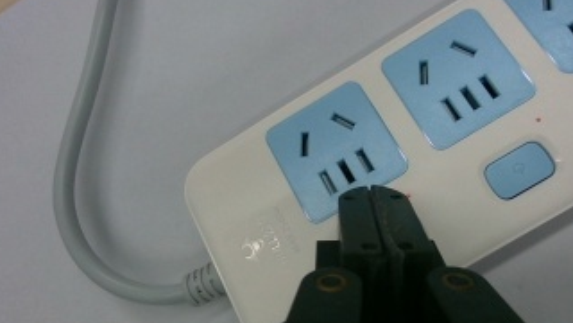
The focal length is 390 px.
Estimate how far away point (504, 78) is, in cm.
11.3
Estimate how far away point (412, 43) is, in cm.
12.0
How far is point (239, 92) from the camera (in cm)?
16.3
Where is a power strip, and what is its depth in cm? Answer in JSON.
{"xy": [545, 87], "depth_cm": 11.0}
